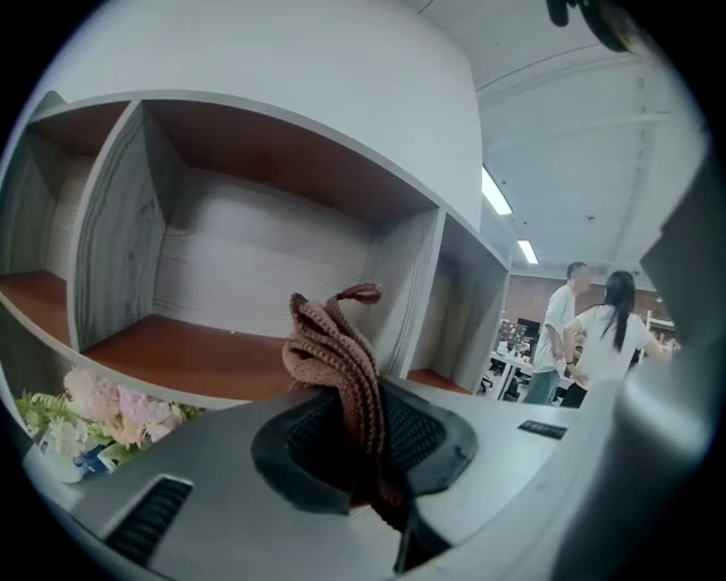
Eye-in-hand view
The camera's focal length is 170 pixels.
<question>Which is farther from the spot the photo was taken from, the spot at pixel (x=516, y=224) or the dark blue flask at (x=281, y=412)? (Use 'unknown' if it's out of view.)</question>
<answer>unknown</answer>
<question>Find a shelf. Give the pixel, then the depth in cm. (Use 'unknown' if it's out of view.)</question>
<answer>(x=267, y=255), 21 cm</answer>
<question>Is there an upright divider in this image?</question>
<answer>Yep.</answer>
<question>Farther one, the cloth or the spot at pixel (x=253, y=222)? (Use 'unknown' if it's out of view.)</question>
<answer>The spot at pixel (x=253, y=222).</answer>
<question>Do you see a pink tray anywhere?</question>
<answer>Nope.</answer>
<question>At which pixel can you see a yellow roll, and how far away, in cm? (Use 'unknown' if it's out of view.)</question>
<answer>unknown</answer>
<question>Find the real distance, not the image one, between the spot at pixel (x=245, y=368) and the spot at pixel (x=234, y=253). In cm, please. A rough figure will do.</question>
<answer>Approximately 14 cm.</answer>
